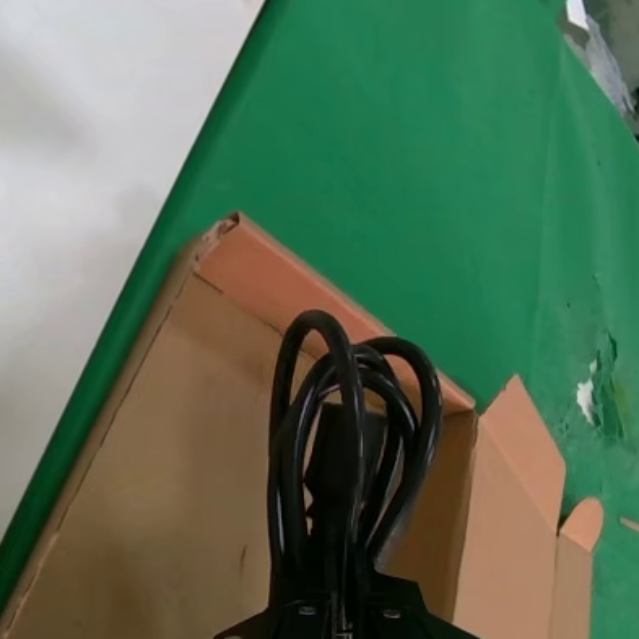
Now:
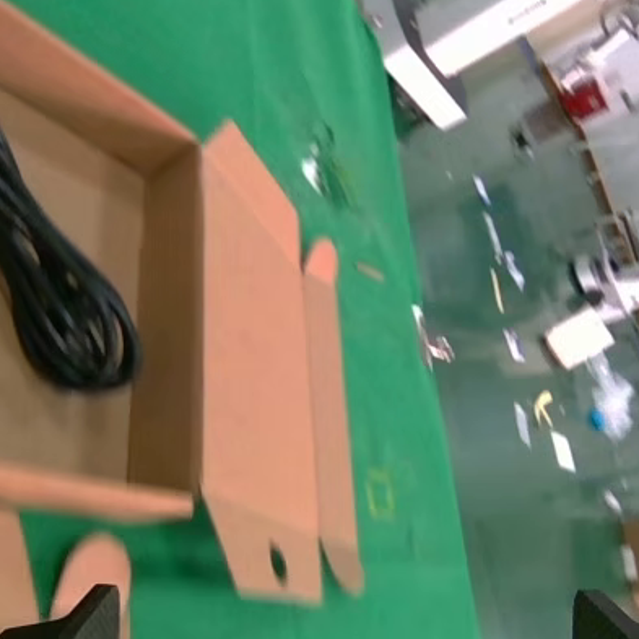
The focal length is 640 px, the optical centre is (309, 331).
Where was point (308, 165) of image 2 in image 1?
[584, 389]
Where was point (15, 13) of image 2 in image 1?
[312, 278]
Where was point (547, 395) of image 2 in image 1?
out of view
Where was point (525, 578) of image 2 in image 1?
out of view
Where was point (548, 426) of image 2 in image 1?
out of view
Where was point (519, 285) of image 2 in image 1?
out of view
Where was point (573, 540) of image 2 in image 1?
out of view
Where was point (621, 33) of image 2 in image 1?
out of view
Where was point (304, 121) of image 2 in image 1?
[587, 332]
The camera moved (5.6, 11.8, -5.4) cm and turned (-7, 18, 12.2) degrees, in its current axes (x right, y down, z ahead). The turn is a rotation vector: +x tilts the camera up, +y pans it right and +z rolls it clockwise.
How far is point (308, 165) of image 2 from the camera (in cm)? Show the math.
In image 1: (584, 389)
Lens distortion: small
With the camera's turn undone = (584, 389) rotated by (7, -18, -12.2) degrees = (367, 275)
Disparity in y = 275 - 165 = 110 px
Pixels from centre = 275 - 331 = -56 px
Depth = (focal length * move down - pixels from centre * move ahead) / disparity = (640 * 11.8 - (-56) * (-5.4)) / 110 = (7552 - 302.4) / 110 = 7249.6 / 110 = 65.9 cm
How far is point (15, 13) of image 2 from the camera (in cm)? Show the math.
In image 1: (312, 278)
Lens distortion: small
With the camera's turn undone = (312, 278) rotated by (7, -18, -12.2) degrees = (83, 216)
Disparity in y = 216 - 13 = 203 px
Pixels from centre = 216 - 331 = -115 px
Depth = (focal length * move down - pixels from centre * move ahead) / disparity = (640 * 11.8 - (-115) * (-5.4)) / 203 = (7552 - 621) / 203 = 6931 / 203 = 34.1 cm
